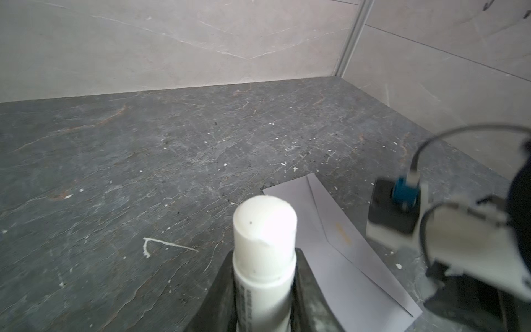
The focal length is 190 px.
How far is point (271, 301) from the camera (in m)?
0.066
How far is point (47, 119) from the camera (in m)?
0.342
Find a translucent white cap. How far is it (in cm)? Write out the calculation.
Pixel: (264, 219)
Endpoints: (234, 238), (295, 238)
Span in pixels = 295 − 234 = 61 px
True span ≈ 2.1 cm
Distance from the camera = focal length × true span ÷ span in pixels = 190 × 2.1 ÷ 61 = 6.5 cm
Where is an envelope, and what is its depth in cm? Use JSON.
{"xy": [371, 303], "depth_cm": 22.1}
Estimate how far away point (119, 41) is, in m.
0.408
